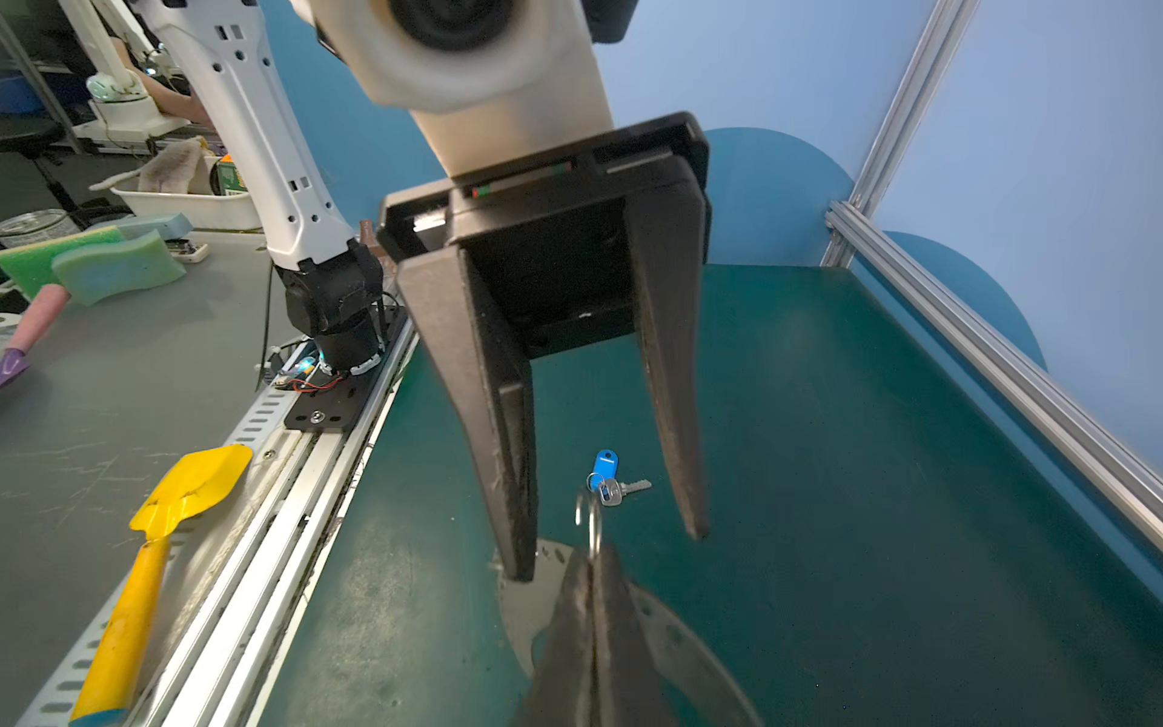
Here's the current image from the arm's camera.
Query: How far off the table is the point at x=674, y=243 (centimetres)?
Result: 31.5cm
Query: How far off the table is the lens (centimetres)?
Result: 36.4cm
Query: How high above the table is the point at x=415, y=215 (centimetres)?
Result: 30.8cm
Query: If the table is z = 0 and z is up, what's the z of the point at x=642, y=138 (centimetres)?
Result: 33.0cm
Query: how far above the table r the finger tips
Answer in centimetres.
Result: 26.5cm
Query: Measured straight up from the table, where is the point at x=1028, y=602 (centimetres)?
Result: 0.0cm
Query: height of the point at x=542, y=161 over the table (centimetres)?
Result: 32.4cm
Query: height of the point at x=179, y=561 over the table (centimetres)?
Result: 0.0cm
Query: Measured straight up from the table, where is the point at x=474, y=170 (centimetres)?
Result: 32.0cm
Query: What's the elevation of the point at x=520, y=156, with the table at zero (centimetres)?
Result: 32.4cm
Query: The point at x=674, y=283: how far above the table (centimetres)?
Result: 30.8cm
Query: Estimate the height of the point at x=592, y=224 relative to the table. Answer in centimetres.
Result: 31.2cm
